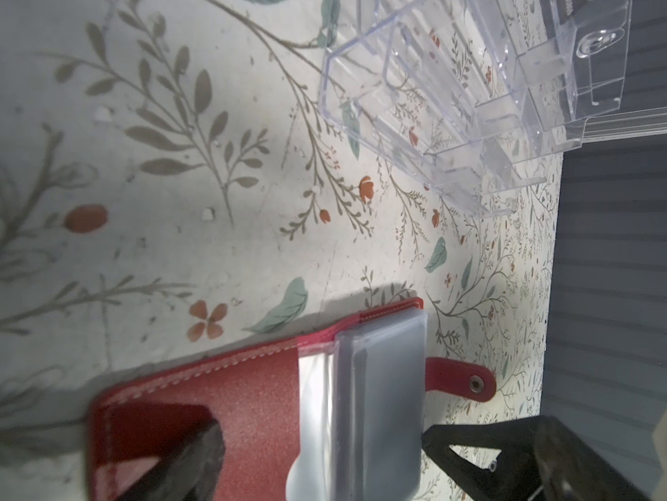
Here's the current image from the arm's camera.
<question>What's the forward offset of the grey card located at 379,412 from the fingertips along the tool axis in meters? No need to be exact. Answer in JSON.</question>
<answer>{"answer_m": 0.03}</answer>
